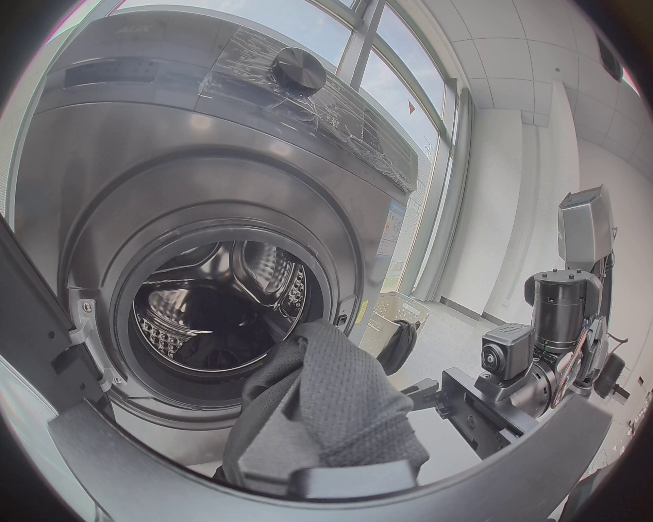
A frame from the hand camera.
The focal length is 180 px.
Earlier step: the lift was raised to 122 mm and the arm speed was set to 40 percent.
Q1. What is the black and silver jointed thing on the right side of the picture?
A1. a robot arm

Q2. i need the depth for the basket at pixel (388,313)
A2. 997 millimetres

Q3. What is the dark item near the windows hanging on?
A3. the side of a basket

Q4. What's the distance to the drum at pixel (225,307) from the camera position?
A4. 493 millimetres

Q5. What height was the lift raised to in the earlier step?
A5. The lift was raised to 122 mm.

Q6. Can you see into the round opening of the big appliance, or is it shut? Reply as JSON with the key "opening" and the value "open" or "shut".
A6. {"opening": "open"}

